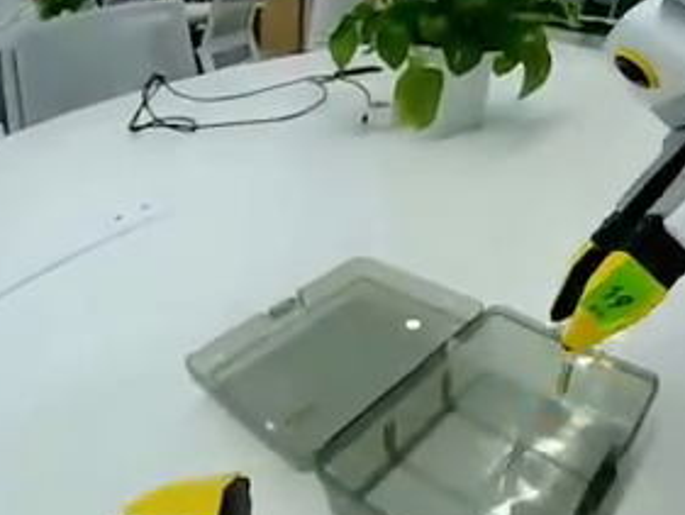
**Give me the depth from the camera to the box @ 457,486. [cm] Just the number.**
25.0

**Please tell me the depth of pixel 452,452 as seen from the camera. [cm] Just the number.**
27.0

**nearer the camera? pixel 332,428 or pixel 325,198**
pixel 332,428

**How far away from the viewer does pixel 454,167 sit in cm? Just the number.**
62.0

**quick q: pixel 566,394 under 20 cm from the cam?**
no

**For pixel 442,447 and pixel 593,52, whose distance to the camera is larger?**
pixel 593,52

